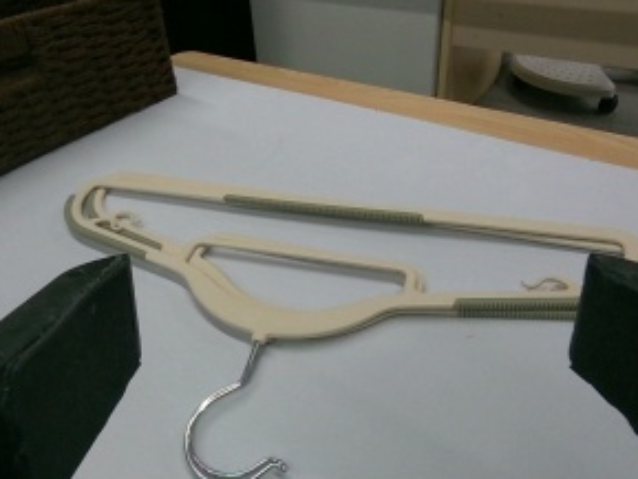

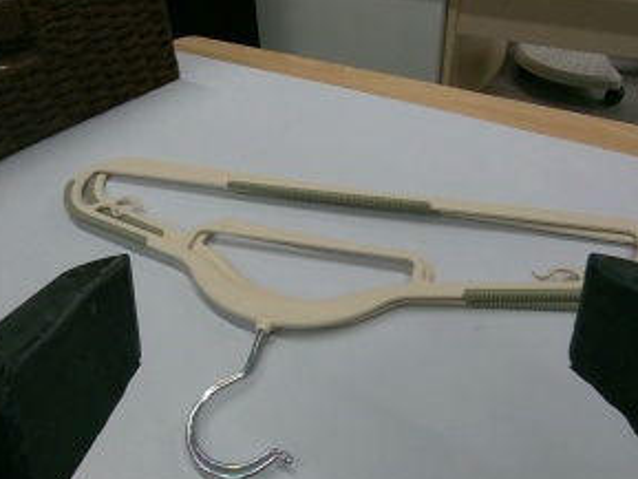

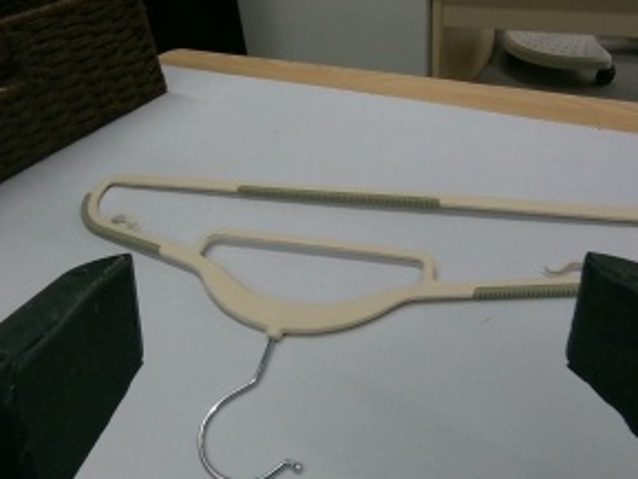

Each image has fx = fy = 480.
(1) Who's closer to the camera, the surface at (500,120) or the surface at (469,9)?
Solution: The surface at (500,120).
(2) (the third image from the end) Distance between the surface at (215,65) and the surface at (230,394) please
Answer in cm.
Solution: 53.2 cm.
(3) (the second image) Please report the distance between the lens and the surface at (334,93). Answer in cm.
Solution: 49.0 cm.
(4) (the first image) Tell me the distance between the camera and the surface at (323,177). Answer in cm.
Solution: 39.7 cm.
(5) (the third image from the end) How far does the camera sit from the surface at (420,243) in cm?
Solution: 32.4 cm.
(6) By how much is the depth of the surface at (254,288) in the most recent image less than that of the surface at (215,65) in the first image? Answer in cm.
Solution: 36.9 cm.
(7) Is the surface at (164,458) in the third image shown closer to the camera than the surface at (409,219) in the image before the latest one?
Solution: Yes.
